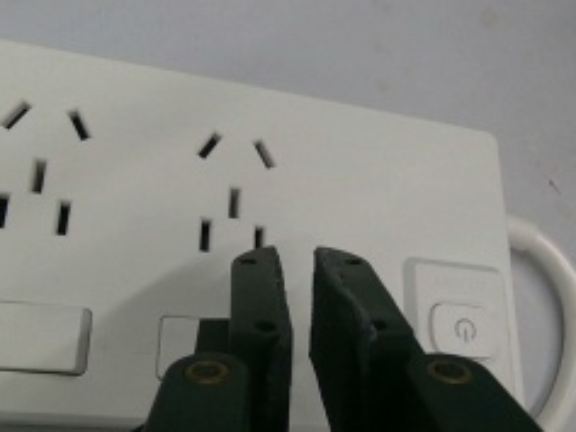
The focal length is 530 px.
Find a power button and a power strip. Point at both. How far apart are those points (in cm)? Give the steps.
Power button: at (462, 324), depth ≈ 12.9 cm
Power strip: at (15, 195), depth ≈ 11.3 cm
Offset across the image ≈ 10.6 cm
Depth offset = 12.9 - 11.3 = 1.6 cm
Distance = √(offset across the image² + depth offset²) = √(10.6² + 1.6²) = 10.7 cm
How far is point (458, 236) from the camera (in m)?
0.14
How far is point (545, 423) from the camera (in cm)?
15.4
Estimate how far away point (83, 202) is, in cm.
11.6
